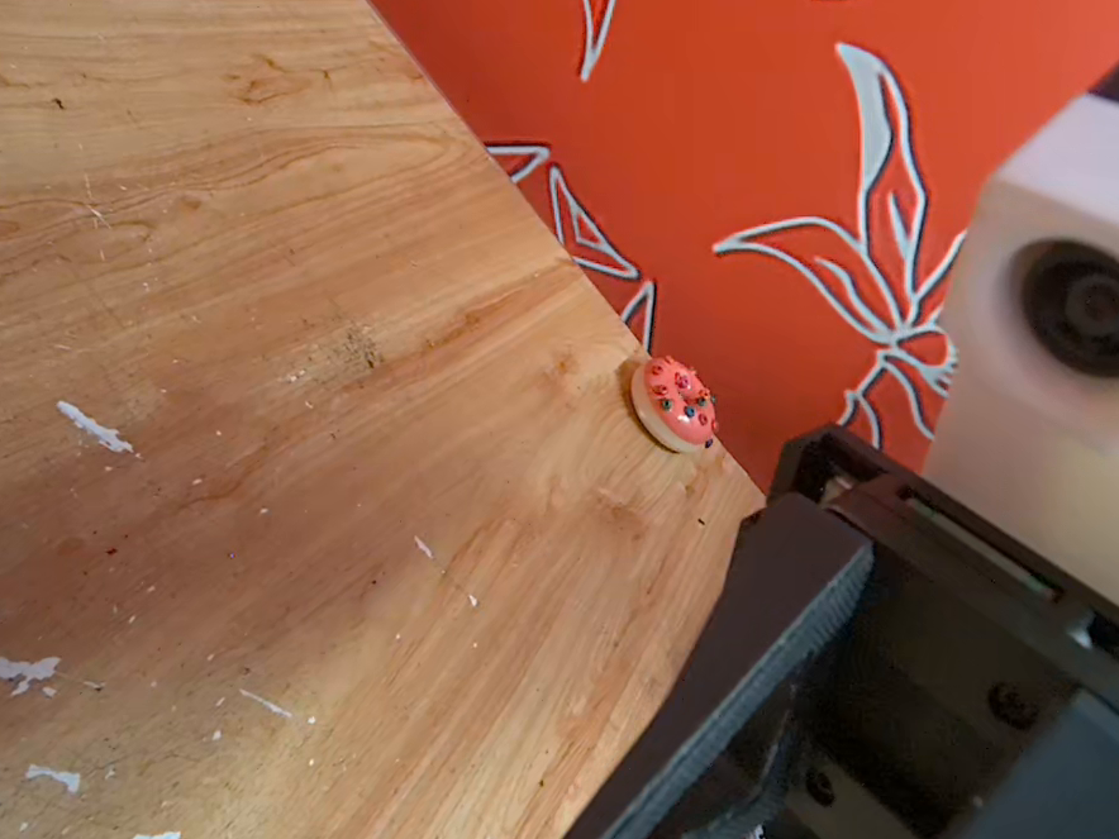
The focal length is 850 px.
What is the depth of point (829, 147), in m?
0.630
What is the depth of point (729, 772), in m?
0.162
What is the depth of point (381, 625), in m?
0.365
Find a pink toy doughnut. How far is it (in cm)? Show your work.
Location: (672, 400)
Endpoints: (647, 364), (703, 448)
Size in pixels = sqrt((703 - 647)**2 + (448 - 364)**2) = 101 px
Physical size ~ 6.7 cm
Depth = focal length * physical size / size in pixels = 850 * 6.7 / 101 = 56.4 cm
